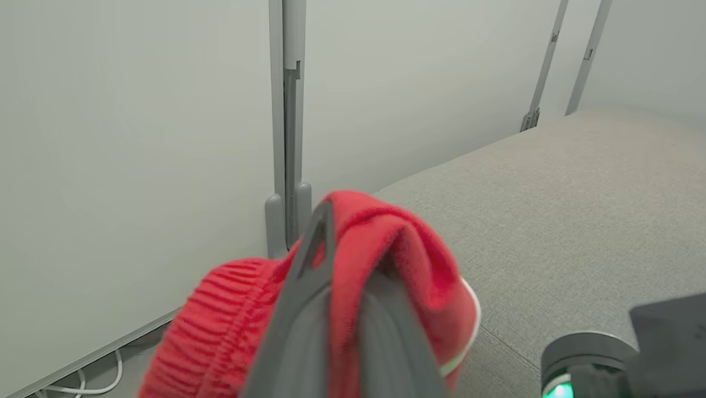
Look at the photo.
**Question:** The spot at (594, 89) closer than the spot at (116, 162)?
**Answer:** Nope

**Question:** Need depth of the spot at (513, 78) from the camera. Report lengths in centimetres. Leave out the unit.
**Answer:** 136.2

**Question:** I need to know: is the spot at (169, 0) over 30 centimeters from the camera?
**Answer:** Yep

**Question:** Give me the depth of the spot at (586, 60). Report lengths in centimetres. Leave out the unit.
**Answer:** 135.9

